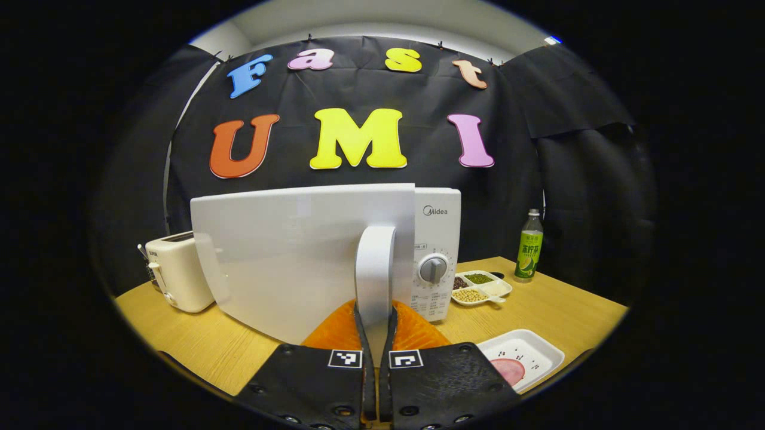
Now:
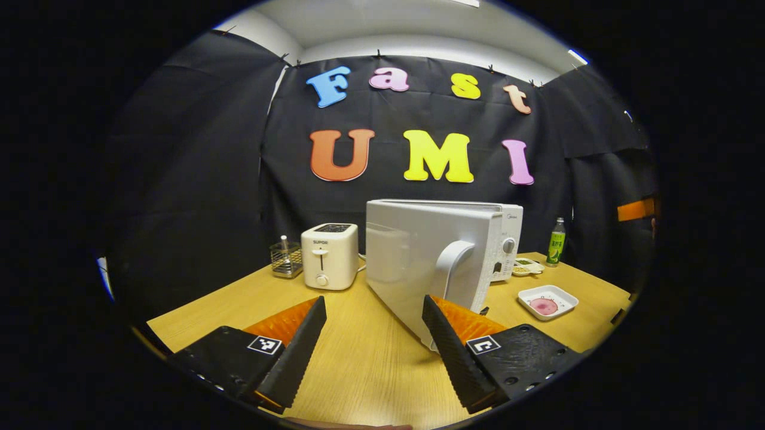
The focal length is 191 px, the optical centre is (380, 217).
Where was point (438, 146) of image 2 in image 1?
[359, 124]
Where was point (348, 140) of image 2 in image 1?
[249, 129]
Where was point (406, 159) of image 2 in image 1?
[314, 143]
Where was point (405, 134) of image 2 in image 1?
[317, 114]
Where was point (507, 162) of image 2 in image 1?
[454, 140]
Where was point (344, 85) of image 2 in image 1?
[261, 71]
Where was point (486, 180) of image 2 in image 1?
[425, 163]
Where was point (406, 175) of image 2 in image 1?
[313, 163]
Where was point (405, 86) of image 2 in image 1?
[328, 64]
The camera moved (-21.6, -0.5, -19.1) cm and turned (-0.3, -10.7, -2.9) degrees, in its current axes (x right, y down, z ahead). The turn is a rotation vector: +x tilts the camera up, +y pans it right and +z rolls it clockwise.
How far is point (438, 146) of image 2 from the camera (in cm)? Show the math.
Same point in image 1: (359, 124)
Lens distortion: too large to triangulate
Depth ≈ 79.2 cm
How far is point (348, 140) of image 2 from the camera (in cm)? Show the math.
Same point in image 1: (249, 129)
Lens distortion: too large to triangulate
Depth ≈ 78.2 cm
